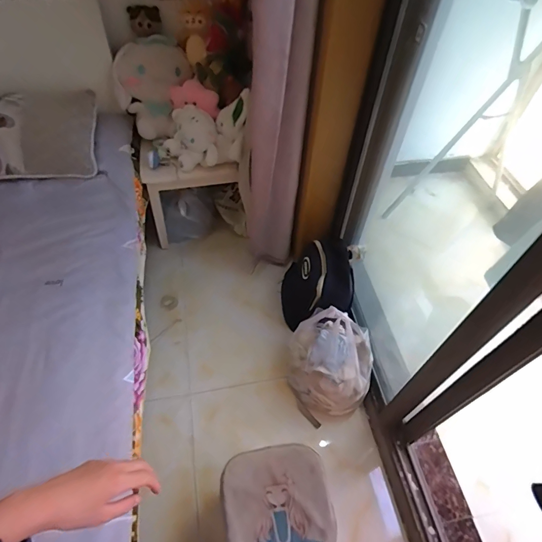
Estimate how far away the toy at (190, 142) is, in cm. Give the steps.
Opposite edges: (189, 104), (189, 171)
Real size ≈ 24.4 cm
Apparent size = 171 - 104 = 67 px
Focal length ≈ 380 px
Distance from the camera = focal length * real size / apparent size = 380 * 24.4 / 67 = 138.4 cm
